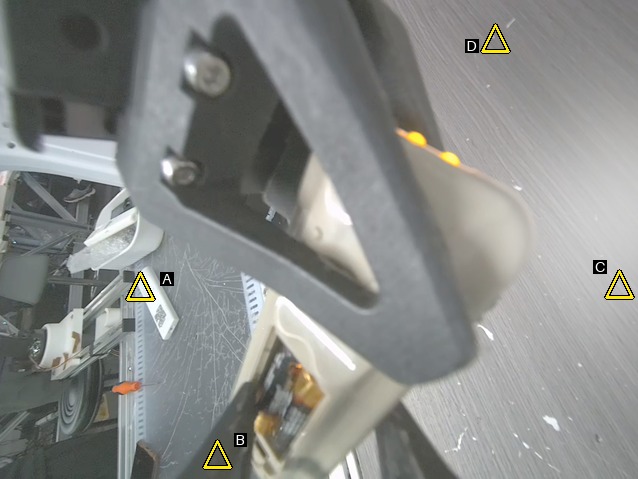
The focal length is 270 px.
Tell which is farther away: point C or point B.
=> Out of point C and point B, the one further from the camera is point C.
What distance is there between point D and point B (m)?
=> Point B lies at a distance from point D of about 0.417 metres.
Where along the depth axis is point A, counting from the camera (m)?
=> The camera sees point A at a depth of 0.611 metres.
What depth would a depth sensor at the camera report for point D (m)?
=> The camera is separated from point D by 0.304 metres.
